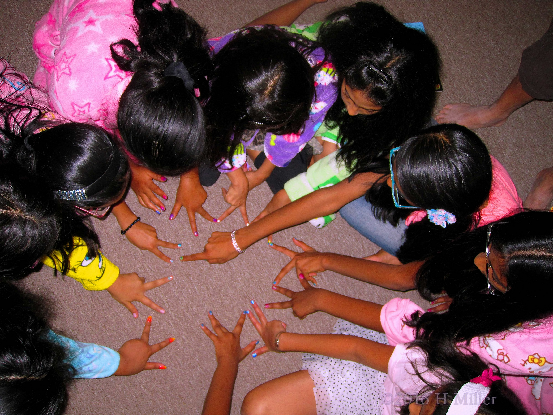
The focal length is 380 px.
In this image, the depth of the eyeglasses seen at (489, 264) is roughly 67.8 centimetres.
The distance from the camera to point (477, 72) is 110.6 centimetres.
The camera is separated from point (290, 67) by 67.5 centimetres.
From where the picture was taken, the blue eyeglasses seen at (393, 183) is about 75.3 centimetres away.
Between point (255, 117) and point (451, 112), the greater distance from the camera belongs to point (451, 112).
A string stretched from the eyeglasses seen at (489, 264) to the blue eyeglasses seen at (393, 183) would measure 22.1 centimetres.
